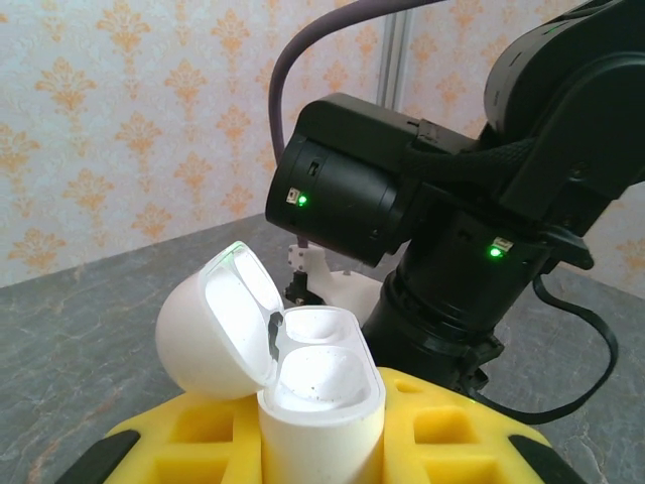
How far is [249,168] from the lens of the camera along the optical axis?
65.5 centimetres

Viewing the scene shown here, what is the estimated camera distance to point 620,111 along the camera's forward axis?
11.5 centimetres

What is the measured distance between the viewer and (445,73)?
710 mm

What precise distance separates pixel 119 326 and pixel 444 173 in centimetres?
39.2

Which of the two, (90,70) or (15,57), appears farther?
(90,70)

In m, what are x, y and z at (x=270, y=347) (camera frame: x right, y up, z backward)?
(-0.009, -0.019, -0.072)

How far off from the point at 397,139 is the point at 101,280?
45.6 centimetres

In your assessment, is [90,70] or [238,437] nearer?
[238,437]

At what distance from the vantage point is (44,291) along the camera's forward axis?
466mm

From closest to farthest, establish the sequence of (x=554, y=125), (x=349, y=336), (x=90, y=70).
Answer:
(x=349, y=336), (x=554, y=125), (x=90, y=70)

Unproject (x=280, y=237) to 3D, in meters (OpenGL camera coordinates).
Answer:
(-0.058, 0.009, -0.625)

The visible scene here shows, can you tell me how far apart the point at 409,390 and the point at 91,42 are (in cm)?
52.2

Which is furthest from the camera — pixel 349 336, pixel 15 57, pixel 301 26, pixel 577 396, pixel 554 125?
pixel 301 26

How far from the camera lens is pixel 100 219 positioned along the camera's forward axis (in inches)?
20.46

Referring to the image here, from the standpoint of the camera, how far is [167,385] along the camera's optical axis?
356 mm

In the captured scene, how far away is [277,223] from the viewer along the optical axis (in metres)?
0.189

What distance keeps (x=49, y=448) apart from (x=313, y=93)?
60.2 centimetres

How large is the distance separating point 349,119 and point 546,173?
0.077 meters

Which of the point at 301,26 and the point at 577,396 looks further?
the point at 301,26

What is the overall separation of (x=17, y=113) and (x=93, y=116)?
0.242ft

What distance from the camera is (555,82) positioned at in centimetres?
12.6

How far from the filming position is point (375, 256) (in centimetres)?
17.9

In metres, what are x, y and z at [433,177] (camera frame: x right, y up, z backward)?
(0.046, 0.026, -0.158)
